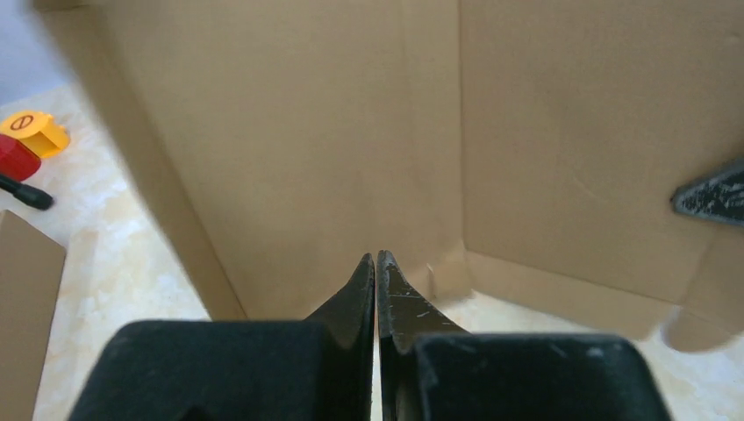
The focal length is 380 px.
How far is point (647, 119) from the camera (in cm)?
16.8
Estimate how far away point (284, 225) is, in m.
0.206
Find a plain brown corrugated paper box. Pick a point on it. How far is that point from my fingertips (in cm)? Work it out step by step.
Where the fingertips would meet: at (378, 259), depth ≈ 14.9 cm
Plain brown corrugated paper box: at (476, 135), depth ≈ 21.3 cm
Ahead = object depth − fingertip depth = 21.3 − 14.9 = 6.4 cm
Right of the fingertips ≈ 5.5 cm
Down from the fingertips ≈ -6.1 cm
Total distance = √(ahead² + right² + down²) = √(6.4² + 5.5² + (-6.1)²) = 10.4 cm
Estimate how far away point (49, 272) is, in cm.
30.8
